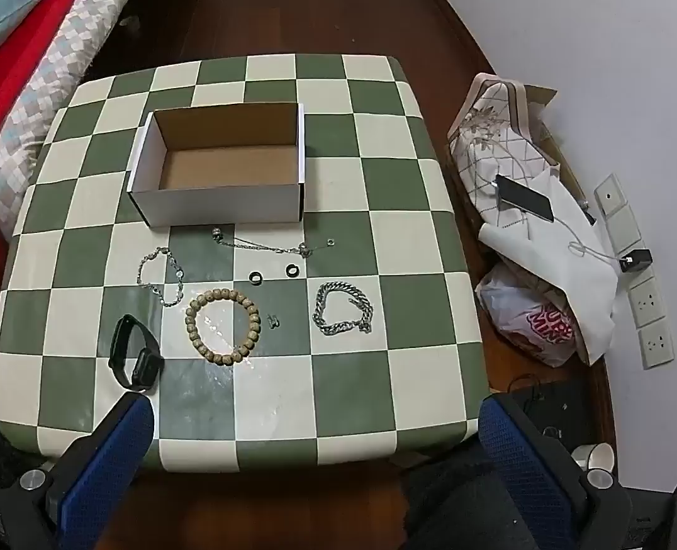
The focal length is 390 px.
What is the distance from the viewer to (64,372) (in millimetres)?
333

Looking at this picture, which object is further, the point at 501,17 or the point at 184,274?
the point at 501,17

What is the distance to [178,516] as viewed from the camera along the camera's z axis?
2.117 ft

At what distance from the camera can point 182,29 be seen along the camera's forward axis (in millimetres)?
1270

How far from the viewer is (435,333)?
0.398m

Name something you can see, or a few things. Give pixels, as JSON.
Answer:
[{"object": "necklace", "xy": [260, 244]}, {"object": "heavy chain", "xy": [345, 308]}]

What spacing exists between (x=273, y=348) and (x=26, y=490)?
324mm

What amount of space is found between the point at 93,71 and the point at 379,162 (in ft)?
4.453

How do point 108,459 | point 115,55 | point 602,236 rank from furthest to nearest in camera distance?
point 115,55 > point 602,236 > point 108,459

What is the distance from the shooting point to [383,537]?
2.234ft

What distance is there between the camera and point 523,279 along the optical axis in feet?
2.544

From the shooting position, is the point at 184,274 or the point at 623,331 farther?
the point at 623,331

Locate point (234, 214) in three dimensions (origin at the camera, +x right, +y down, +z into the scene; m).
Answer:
(-0.112, -0.066, 0.406)

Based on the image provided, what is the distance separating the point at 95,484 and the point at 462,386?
1.214 feet

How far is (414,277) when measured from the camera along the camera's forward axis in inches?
16.58

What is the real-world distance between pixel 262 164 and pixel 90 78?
1.237m

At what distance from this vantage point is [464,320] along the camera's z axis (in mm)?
408

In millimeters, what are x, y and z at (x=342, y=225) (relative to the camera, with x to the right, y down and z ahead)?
(5, -56, 437)
